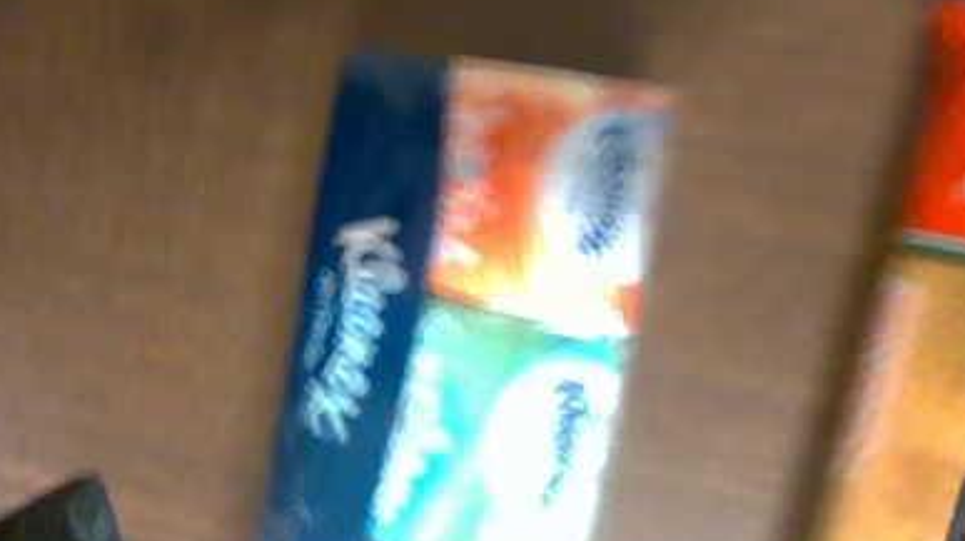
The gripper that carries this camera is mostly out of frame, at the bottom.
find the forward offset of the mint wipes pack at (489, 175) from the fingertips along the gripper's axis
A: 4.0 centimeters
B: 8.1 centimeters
B
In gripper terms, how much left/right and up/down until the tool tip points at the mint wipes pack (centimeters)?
left by 1.0 centimeters; up by 1.1 centimeters
